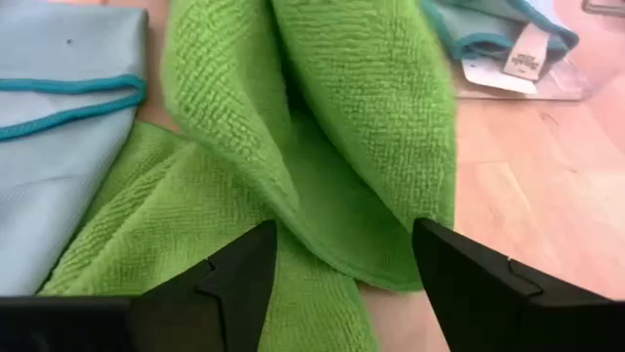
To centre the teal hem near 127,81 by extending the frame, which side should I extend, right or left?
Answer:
left
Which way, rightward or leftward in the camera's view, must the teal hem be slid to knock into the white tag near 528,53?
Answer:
rightward
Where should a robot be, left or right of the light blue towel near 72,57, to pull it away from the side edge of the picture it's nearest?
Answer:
right
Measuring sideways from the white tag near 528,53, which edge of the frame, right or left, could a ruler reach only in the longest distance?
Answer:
left
